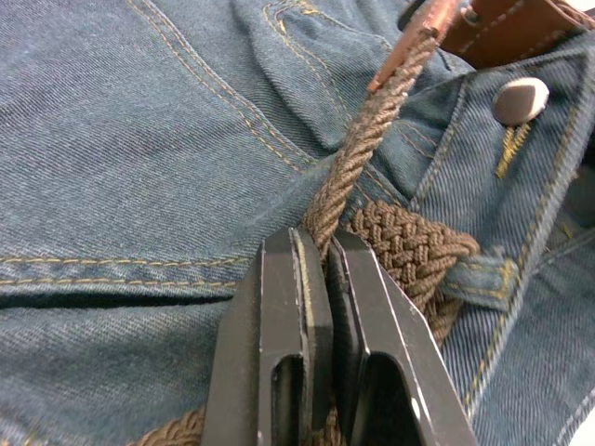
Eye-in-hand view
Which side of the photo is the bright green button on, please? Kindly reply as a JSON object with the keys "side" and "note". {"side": "right", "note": "The button is a silvery metal colour, not bright green."}
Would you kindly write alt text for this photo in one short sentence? Close-up of dark gripper jaws around a brown braided belt against blue denim jeans.
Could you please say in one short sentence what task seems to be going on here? The gripper seems to be handling a brown braided belt on a pair of jeans, perhaps threading it through or pulling it from a belt loop.
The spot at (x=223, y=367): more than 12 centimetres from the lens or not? No
